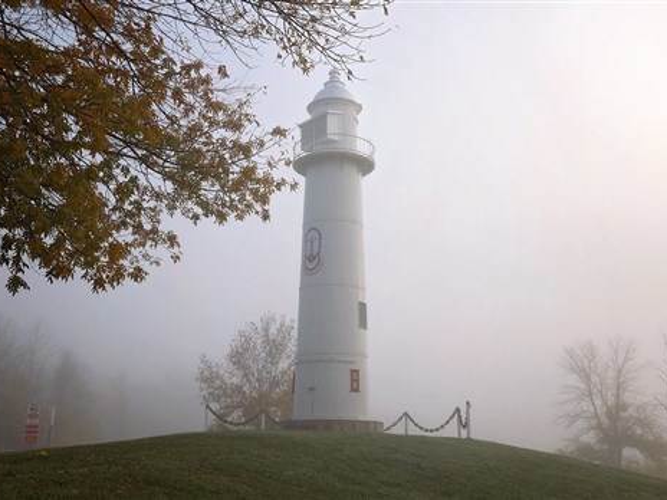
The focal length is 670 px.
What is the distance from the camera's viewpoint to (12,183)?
24.0ft

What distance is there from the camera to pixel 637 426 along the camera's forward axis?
129 ft

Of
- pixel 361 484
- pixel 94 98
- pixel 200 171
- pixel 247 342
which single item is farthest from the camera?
pixel 247 342

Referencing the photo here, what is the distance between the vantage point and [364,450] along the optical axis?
49.1ft

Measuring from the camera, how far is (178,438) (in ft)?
46.2

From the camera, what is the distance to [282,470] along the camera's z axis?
1194 centimetres

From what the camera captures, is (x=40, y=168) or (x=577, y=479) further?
(x=577, y=479)

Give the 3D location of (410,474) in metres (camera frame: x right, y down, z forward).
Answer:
(1.54, 4.51, 13.41)

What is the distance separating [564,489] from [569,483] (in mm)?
677

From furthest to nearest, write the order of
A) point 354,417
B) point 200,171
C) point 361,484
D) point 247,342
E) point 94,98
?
point 247,342, point 354,417, point 361,484, point 200,171, point 94,98

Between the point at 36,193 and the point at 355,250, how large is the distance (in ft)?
60.1

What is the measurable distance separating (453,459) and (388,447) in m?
1.51

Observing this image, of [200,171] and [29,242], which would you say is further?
[200,171]

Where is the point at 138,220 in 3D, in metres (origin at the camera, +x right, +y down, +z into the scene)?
(-3.00, -0.45, 10.16)

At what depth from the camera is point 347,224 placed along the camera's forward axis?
2520 centimetres

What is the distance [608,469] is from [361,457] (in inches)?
306

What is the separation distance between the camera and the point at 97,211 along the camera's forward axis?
758 cm

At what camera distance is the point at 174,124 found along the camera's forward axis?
9369 mm

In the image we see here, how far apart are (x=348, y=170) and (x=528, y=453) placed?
41.5 feet

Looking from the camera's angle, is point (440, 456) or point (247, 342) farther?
point (247, 342)

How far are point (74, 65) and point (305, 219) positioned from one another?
18625 mm

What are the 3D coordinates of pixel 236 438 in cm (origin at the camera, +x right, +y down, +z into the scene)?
(-214, 417, 1462)

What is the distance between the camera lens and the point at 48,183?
7318 millimetres
